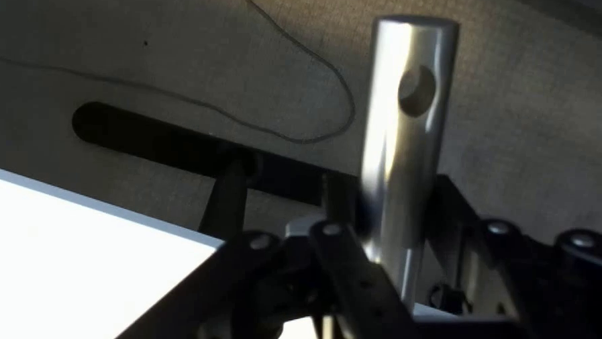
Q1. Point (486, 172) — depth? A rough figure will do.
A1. Approximately 1059 mm.

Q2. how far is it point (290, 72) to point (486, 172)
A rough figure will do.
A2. Approximately 471 mm.

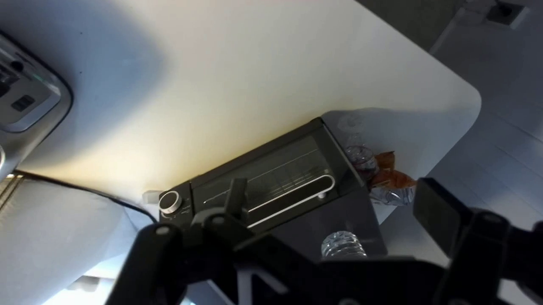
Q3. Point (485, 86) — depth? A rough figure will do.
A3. Approximately 1234 mm.

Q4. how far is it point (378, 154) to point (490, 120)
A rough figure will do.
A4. Approximately 762 mm.

